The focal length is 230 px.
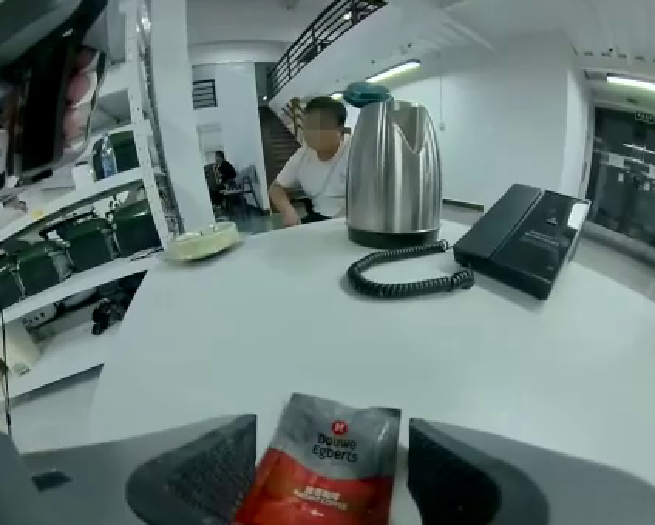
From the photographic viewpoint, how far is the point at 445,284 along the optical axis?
0.683 feet

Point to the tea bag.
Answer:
[322, 482]

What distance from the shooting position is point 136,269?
0.985 meters

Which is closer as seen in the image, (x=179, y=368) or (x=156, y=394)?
(x=156, y=394)

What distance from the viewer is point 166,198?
1385mm

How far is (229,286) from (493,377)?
26.7 cm

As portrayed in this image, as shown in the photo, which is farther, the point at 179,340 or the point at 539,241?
the point at 539,241

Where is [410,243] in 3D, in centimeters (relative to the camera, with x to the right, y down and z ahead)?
(11.8, -3.0, 32.8)

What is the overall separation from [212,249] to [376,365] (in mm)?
306

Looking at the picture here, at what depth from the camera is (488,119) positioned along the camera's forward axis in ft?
9.162

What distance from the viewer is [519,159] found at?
2573mm

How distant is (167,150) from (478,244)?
1.684 metres

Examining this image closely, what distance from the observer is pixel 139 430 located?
0.293 ft

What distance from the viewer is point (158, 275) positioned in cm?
32.5

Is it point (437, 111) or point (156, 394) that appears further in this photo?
point (437, 111)

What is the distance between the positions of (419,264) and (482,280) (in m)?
0.080

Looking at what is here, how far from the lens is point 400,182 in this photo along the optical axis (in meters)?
0.302

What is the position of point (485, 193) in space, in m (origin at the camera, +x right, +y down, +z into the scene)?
(2.378, -1.128, 3.173)
